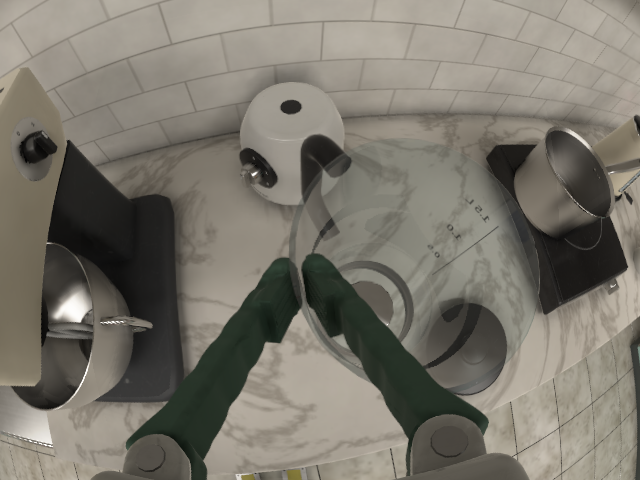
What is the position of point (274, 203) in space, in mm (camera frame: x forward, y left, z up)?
(507, 77, 61)

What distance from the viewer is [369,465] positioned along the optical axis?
1.08 metres

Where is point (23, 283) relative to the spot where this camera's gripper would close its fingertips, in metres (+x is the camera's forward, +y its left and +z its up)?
(0.003, 0.255, -0.016)

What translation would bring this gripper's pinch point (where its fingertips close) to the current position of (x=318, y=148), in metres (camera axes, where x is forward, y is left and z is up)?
(0.012, -0.009, 0.081)

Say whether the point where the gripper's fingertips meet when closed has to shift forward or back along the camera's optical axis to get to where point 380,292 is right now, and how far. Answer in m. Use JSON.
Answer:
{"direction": "forward", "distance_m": 0.137}

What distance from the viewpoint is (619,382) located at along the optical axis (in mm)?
1177

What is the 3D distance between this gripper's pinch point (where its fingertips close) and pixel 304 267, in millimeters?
17

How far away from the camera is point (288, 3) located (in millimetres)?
330

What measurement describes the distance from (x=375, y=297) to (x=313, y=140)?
7.16 inches

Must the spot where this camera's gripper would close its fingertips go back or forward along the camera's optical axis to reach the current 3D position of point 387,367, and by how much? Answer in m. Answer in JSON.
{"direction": "back", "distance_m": 0.085}

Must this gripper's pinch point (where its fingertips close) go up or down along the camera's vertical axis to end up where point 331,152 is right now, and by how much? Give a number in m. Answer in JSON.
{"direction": "up", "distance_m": 0.077}

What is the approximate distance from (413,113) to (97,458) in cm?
91.3

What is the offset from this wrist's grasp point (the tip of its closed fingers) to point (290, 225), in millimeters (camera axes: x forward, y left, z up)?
(319, 38, 47)

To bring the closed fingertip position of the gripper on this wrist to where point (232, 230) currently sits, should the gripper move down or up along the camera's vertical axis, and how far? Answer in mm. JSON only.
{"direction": "up", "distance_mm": 39}

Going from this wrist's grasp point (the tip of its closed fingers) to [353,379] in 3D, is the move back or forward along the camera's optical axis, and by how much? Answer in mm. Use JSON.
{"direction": "forward", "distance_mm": 236}

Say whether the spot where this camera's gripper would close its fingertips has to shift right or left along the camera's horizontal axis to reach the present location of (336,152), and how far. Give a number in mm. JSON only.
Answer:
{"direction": "right", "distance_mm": 21}

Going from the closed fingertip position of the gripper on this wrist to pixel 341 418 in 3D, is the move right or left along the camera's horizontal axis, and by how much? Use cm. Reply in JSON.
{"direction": "right", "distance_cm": 4.1}

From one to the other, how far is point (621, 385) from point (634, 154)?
192.5 centimetres

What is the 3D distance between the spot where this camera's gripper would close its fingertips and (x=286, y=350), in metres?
0.29

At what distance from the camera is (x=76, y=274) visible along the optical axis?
1.128 ft
